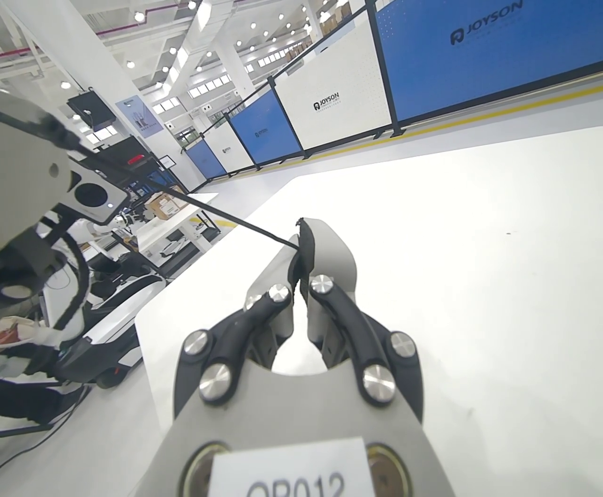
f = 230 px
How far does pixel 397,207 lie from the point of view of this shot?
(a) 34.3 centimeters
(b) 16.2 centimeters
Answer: a
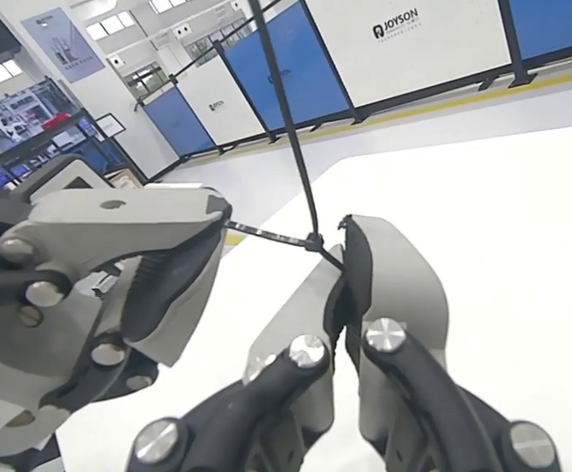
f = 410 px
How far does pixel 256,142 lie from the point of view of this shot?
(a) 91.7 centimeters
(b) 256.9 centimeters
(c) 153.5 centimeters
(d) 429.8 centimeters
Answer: d
